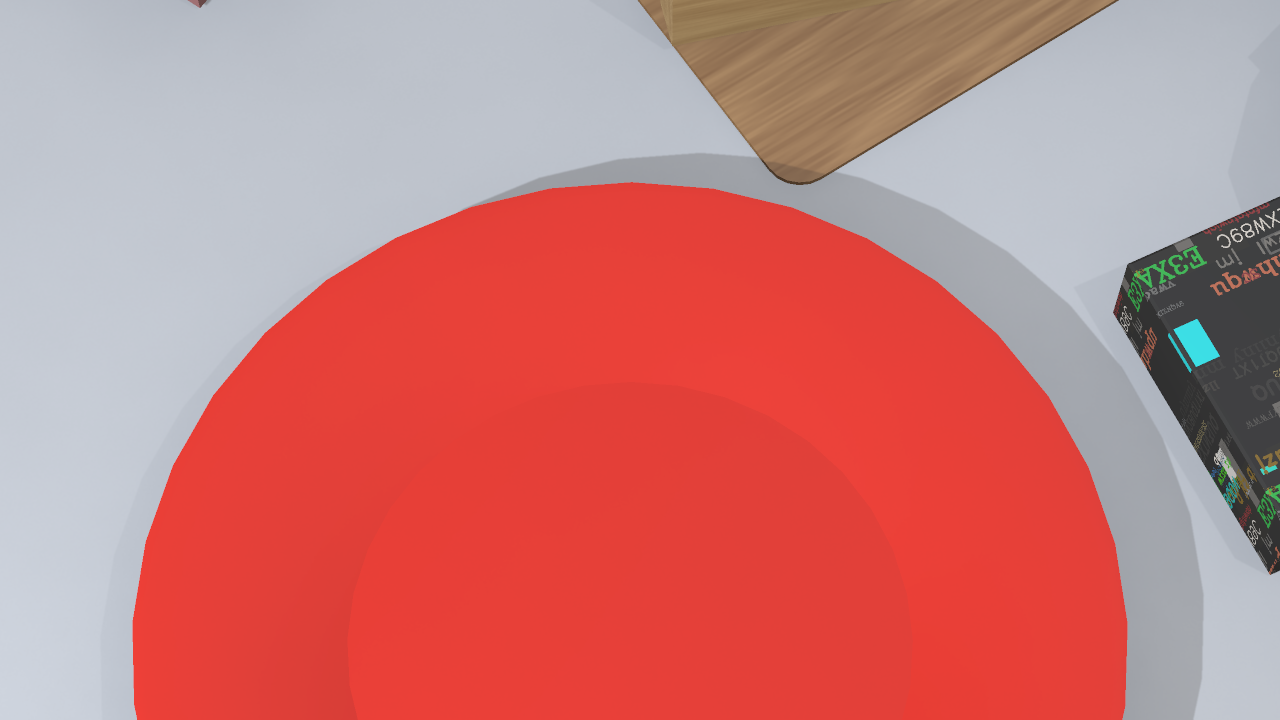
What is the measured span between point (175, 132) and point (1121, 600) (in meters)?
0.285

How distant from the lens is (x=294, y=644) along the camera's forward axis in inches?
32.38

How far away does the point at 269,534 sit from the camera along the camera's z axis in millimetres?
832

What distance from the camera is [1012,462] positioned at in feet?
2.746

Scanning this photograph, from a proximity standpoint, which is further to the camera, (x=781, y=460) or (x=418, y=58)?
(x=418, y=58)

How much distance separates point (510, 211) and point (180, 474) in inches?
4.39

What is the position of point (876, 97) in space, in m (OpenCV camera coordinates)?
(0.064, -0.072, 0.895)

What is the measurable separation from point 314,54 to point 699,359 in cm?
14.2

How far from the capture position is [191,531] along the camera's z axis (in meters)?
0.828

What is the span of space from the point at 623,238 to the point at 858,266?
6.2 cm

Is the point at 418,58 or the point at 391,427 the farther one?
the point at 418,58

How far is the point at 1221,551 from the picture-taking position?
84.1 cm

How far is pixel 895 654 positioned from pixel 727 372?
0.287ft

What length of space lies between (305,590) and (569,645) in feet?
0.223

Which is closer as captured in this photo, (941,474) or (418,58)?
(941,474)

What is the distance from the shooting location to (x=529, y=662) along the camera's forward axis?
2.706 ft

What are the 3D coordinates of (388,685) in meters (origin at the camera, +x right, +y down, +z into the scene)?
(-0.063, 0.082, 0.822)

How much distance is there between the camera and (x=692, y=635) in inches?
32.59

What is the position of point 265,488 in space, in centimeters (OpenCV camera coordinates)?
(-9.5, 3.3, 83.6)

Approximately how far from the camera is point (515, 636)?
0.828 meters

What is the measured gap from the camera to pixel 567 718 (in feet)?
2.686
